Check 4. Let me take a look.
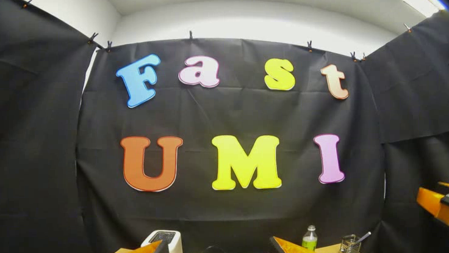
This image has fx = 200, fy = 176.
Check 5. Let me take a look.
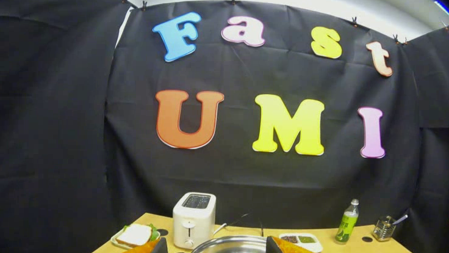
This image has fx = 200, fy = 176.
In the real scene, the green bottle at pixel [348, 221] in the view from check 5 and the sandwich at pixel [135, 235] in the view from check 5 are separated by 76 cm, point to point.
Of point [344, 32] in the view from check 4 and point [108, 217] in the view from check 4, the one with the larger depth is point [344, 32] in the view from check 4.
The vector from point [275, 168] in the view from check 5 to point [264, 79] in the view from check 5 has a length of 47 cm.
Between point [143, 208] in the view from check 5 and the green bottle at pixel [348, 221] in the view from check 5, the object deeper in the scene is point [143, 208] in the view from check 5.
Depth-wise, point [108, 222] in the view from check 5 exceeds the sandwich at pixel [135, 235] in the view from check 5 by 24 cm.
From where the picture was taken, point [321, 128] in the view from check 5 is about 84 cm away.
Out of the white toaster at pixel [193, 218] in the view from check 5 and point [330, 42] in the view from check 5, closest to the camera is the white toaster at pixel [193, 218] in the view from check 5.
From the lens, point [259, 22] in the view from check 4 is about 121 cm away.
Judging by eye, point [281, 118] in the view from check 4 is 98 cm from the camera.
